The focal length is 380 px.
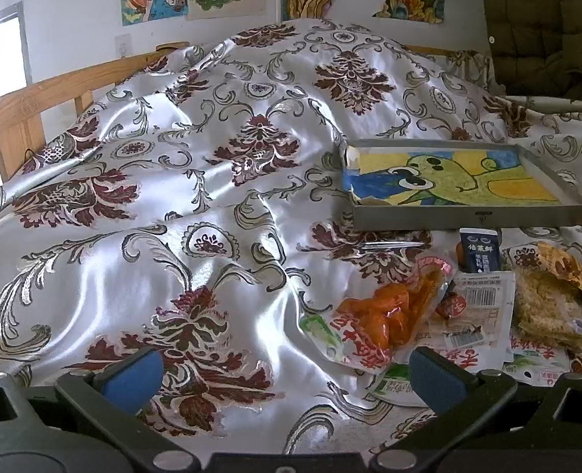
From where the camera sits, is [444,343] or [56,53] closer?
[444,343]

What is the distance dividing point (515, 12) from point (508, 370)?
2.966 ft

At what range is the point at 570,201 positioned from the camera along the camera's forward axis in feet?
1.55

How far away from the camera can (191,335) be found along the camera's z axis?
306mm

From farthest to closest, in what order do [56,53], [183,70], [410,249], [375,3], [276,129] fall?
[56,53] > [375,3] > [183,70] > [276,129] > [410,249]

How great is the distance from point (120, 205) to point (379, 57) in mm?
655

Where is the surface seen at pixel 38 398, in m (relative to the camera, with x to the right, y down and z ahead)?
(-0.061, 0.038, 0.072)

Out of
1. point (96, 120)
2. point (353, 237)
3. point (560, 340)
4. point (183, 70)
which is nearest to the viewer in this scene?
point (560, 340)

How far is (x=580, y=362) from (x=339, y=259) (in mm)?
268

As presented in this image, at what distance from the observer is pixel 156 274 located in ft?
1.07

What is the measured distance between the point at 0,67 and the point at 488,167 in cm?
182.3

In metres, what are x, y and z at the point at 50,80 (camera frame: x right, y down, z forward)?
(-0.445, -0.299, 0.566)

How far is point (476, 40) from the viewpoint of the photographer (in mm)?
1067

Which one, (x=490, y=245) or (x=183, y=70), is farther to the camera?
(x=183, y=70)

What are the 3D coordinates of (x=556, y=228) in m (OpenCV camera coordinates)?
(0.375, -0.017, 0.446)

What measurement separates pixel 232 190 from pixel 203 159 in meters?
0.10

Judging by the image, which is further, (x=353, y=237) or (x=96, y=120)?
(x=96, y=120)

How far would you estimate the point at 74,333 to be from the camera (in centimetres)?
26.9

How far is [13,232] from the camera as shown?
0.980 ft

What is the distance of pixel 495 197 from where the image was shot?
0.53 meters

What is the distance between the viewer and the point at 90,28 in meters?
1.12

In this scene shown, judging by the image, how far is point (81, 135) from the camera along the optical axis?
552 mm

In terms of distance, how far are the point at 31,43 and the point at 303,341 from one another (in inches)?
63.67
